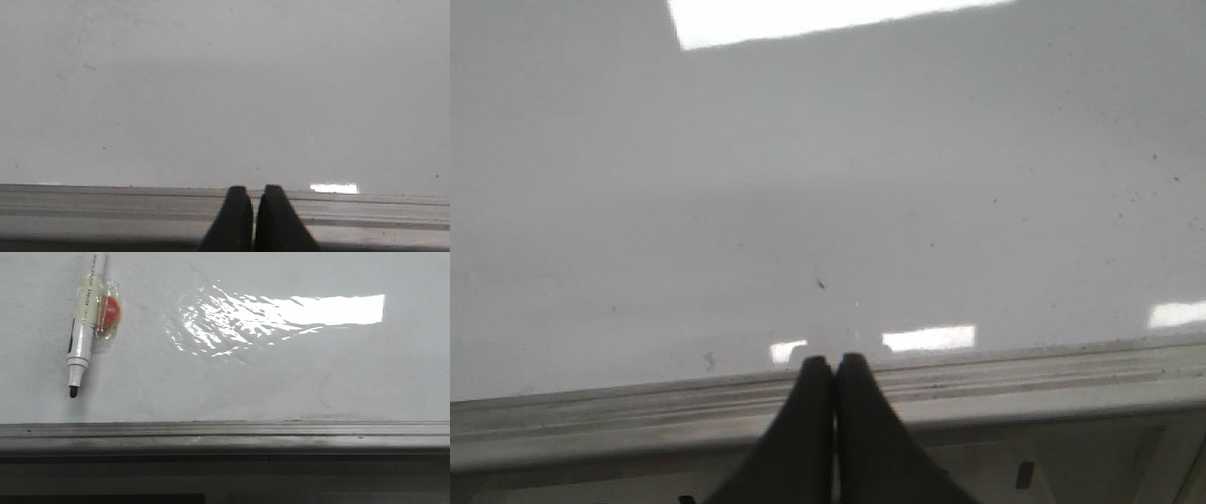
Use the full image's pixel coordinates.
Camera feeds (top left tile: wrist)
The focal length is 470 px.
Distance from the fingertips to the rail located at x=93, y=205: 88 mm.
